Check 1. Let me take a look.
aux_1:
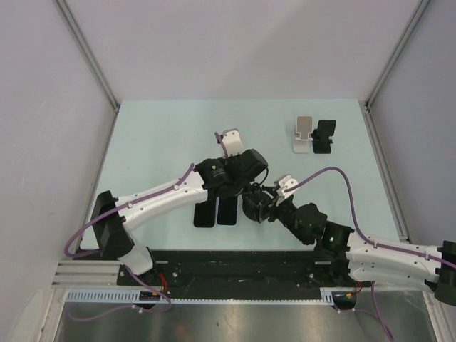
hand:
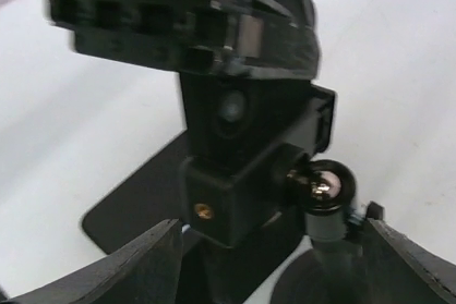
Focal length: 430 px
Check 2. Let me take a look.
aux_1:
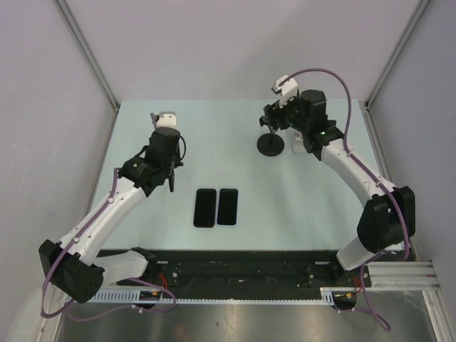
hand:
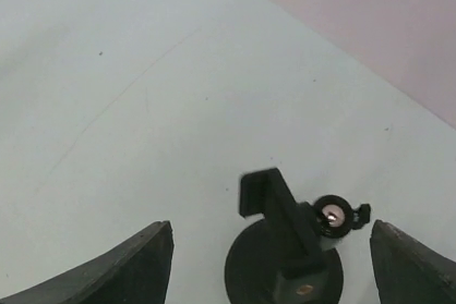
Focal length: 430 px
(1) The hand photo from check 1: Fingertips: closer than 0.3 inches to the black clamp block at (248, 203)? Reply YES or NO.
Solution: NO
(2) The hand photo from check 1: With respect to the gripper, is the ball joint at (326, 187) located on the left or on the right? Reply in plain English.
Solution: For alignment with the ball joint at (326, 187), the direction of travel is right.
